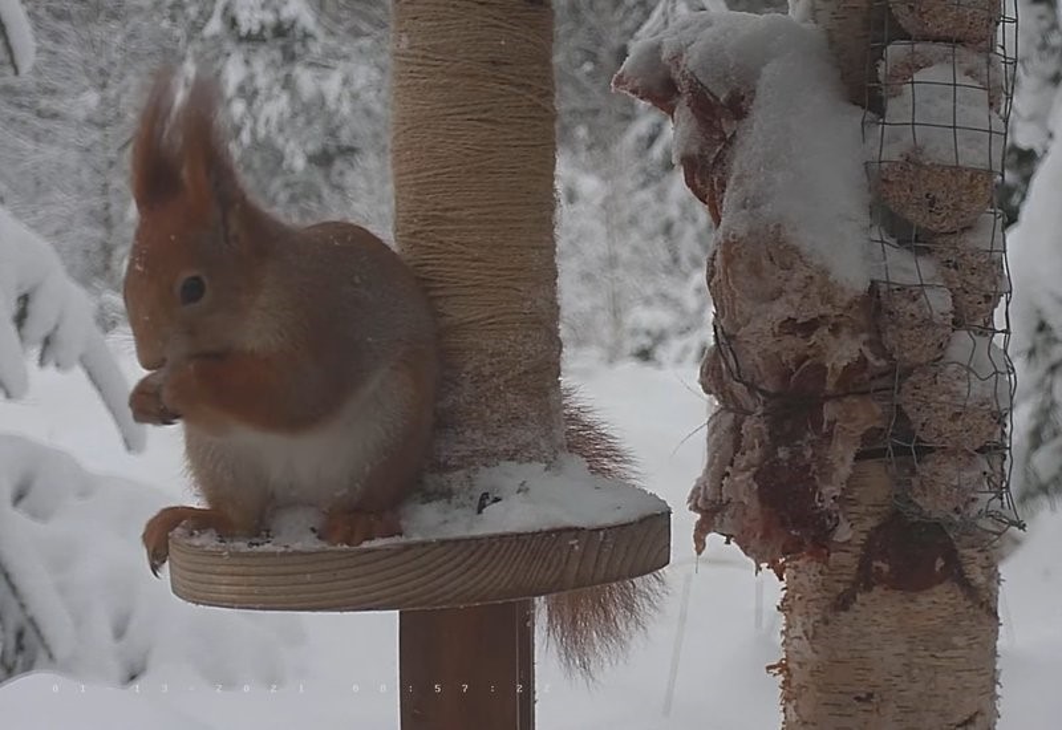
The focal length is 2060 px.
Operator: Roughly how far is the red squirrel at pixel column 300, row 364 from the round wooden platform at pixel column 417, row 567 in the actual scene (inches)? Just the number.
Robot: 4.3
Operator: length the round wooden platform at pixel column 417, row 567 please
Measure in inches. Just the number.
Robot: 9.2
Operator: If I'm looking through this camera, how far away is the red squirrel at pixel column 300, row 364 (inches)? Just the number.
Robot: 38.1
